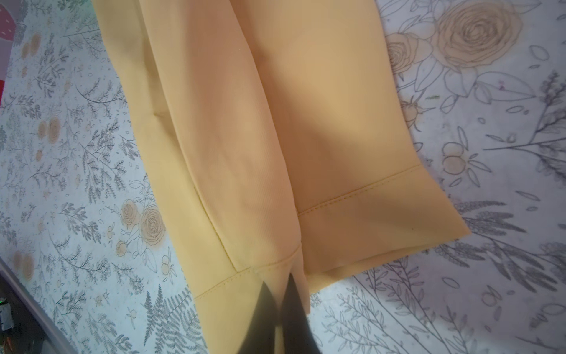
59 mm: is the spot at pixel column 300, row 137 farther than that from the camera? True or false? True
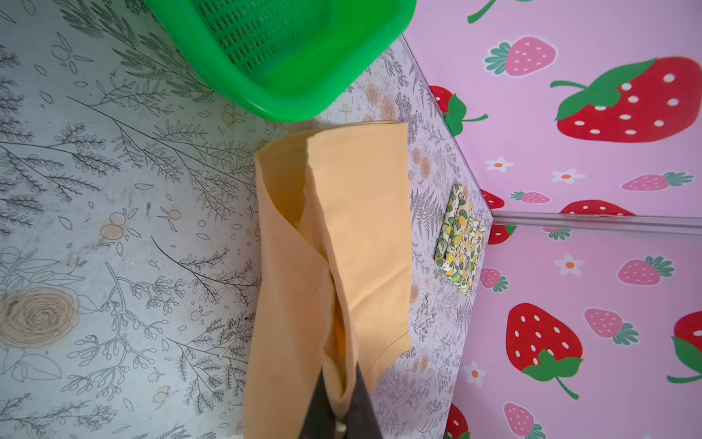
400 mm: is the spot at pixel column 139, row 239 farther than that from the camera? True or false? False
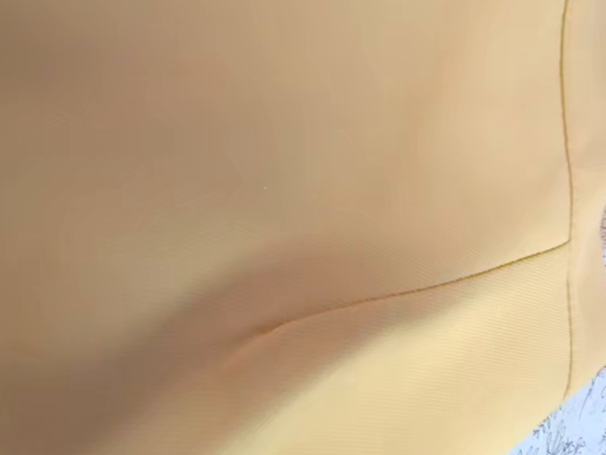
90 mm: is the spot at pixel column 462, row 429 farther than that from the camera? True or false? True
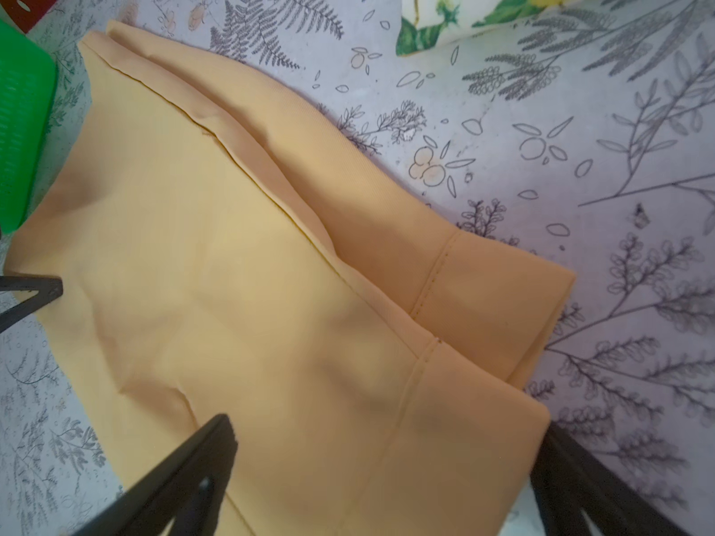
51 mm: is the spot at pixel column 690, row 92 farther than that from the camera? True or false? True
